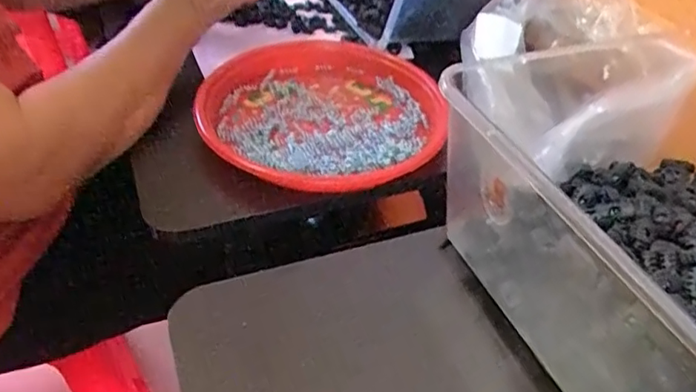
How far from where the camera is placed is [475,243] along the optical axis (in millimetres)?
458

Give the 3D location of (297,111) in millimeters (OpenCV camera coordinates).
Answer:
(-53, -89, 609)

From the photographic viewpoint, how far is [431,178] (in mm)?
539

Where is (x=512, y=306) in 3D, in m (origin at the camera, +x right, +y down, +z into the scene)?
(0.113, 0.076, 0.399)

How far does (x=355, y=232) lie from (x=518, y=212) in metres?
0.16

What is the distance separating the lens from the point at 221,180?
0.48 m

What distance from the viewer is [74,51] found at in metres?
0.64

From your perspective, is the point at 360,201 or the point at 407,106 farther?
the point at 407,106

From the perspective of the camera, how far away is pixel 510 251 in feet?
1.44

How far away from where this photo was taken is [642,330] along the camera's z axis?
32.5 cm

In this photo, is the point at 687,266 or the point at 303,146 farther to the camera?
the point at 303,146

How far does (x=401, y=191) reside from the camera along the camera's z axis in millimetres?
535

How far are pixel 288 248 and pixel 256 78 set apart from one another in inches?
9.24

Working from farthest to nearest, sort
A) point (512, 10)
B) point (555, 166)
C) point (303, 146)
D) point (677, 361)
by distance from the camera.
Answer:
point (512, 10), point (303, 146), point (555, 166), point (677, 361)

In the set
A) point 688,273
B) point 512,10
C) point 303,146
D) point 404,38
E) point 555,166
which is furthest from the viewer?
point 404,38

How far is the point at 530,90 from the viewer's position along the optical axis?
55.5cm

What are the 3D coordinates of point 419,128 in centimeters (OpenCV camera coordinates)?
(7.3, -6.8, 58.9)

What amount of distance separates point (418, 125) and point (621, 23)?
0.23m

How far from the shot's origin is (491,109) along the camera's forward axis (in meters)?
0.57

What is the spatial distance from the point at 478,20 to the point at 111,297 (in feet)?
1.67

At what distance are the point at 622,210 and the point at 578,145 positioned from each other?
83mm

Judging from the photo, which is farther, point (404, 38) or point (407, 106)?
point (404, 38)

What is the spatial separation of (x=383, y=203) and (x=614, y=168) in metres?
0.20
